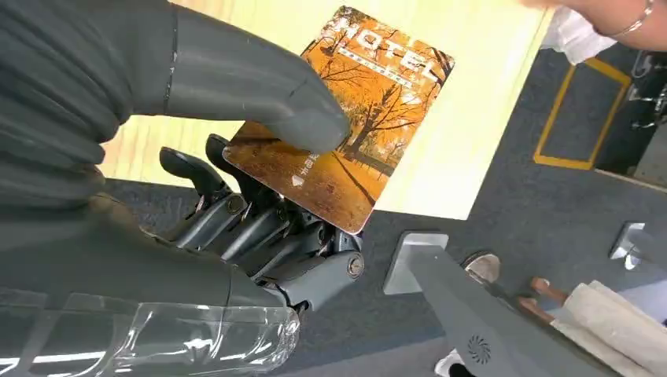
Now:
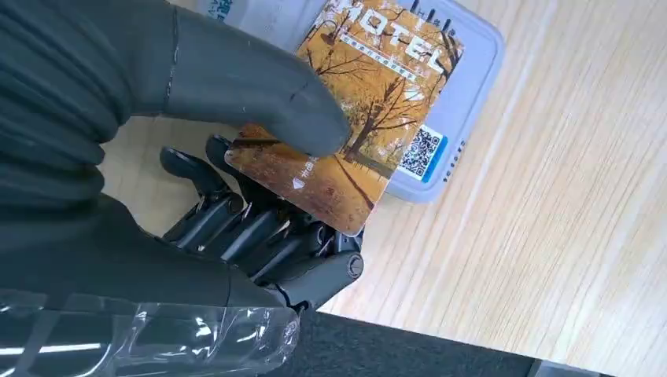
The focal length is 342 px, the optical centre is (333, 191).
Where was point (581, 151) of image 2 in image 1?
[259, 34]
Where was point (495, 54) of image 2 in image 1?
out of view
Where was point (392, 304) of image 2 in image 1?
[125, 162]
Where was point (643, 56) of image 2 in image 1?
out of view
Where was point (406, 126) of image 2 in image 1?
moved
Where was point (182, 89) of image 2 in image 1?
moved
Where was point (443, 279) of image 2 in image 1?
[165, 140]
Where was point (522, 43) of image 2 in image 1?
out of view
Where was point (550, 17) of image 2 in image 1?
out of view
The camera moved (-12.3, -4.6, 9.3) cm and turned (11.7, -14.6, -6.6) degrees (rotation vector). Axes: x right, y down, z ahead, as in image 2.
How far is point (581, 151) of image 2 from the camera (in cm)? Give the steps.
Match in image 1: (259, 34)
Lens distortion: small
Corrected for the turn = (259, 34) rotated by (-11.7, 14.6, 6.6) degrees = (362, 112)
Parallax in x = 362 − 581 = -219 px
Pixels from centre = 362 − 333 = 29 px
Depth = (focal length × move right − pixels from centre × move ahead) / parallax = (342 × (-12.3) − 29 × 9.3) / (-219) = (-4206.6 − 269.7) / (-219) = -4476.3 / (-219) = 20.4 cm
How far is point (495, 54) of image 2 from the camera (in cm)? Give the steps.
Match in image 1: out of view, so can't triangulate
Depth by eye ≈ 15.0 cm
